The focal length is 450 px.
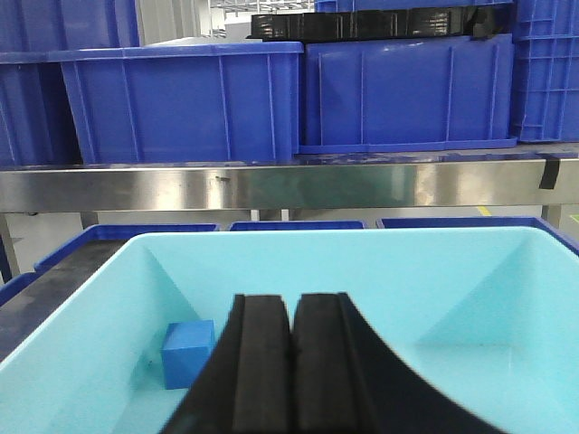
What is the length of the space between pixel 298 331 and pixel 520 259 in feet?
1.014

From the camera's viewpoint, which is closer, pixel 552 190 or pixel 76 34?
pixel 552 190

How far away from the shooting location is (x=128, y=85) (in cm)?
62.6

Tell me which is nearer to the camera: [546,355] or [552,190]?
[546,355]

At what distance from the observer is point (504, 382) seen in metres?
0.327

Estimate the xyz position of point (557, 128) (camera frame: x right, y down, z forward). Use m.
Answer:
(0.429, -0.116, 0.719)

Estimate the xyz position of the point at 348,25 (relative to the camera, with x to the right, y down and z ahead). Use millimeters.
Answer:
(92, -271, 691)

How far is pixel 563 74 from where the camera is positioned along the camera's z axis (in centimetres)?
69.4

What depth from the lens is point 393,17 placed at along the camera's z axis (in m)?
0.682

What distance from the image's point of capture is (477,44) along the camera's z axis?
68.9 cm

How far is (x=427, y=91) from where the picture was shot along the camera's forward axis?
0.712 metres

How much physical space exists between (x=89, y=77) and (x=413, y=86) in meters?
0.484

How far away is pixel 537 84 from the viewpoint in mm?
704

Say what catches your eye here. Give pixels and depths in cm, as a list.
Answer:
- blue cube (187, 352): 32.7 cm
- light cyan bin (380, 271): 36.0 cm

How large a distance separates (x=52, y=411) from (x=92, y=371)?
42mm

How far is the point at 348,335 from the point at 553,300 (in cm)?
28.3

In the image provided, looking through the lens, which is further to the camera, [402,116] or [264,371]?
[402,116]

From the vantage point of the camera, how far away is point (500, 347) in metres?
0.363
